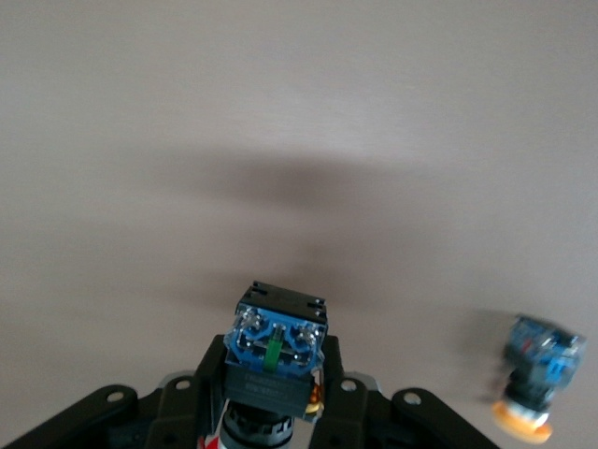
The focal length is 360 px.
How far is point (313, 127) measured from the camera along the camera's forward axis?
248 millimetres

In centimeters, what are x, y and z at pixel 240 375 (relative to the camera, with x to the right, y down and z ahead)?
(-2.3, 5.6, 13.4)

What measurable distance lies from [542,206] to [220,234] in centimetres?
23.1

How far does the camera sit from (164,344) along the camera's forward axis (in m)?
0.28

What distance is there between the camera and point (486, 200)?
255 millimetres

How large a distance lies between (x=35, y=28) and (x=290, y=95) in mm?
175

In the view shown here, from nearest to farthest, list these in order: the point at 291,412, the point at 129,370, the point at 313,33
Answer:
the point at 291,412
the point at 313,33
the point at 129,370

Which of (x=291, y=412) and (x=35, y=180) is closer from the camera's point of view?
(x=291, y=412)

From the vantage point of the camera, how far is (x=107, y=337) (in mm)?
285

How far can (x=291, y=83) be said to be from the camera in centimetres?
24.2

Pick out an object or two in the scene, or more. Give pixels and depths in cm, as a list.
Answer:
- yellow-capped button [531,383]: 25.6 cm

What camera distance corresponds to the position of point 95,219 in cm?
26.5

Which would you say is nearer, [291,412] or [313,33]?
[291,412]

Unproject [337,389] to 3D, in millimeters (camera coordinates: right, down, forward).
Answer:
(12, 52, 114)

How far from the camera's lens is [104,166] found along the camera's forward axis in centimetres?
25.7

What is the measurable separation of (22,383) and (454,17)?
0.43 meters

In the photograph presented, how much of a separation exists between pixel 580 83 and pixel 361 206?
165 mm

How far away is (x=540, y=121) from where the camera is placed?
0.796 ft
